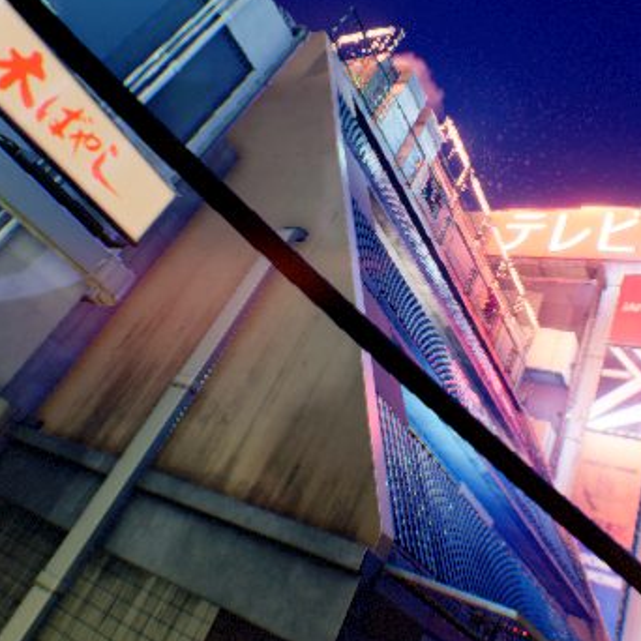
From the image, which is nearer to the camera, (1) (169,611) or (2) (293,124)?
(1) (169,611)

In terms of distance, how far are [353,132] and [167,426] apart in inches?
271

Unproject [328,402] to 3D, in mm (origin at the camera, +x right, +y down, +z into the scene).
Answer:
(127, 773, 6103)

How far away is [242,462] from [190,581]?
1.08m

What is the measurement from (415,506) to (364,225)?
436cm

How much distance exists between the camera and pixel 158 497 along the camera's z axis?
254 inches

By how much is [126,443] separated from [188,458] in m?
1.02

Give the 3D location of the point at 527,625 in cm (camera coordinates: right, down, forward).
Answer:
(155, 221, 448)

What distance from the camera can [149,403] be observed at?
752cm

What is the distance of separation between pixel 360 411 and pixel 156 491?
218 cm

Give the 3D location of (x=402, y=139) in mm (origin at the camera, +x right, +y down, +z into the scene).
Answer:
(2304, -5070, 16103)

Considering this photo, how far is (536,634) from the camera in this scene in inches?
183

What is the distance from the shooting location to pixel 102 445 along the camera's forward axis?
7477 millimetres

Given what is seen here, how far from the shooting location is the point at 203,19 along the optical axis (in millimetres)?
6703

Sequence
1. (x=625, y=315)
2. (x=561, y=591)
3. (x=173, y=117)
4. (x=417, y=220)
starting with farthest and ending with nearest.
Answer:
1. (x=625, y=315)
2. (x=561, y=591)
3. (x=417, y=220)
4. (x=173, y=117)

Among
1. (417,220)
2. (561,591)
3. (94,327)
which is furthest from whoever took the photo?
(561,591)

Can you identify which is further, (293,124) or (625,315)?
(625,315)

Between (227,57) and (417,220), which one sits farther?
(417,220)

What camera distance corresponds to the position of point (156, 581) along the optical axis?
588 centimetres

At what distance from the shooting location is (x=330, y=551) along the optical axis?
4994 millimetres

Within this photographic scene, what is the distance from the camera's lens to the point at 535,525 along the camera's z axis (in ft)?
45.5

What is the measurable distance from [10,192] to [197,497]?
3120 mm

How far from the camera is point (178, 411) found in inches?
270
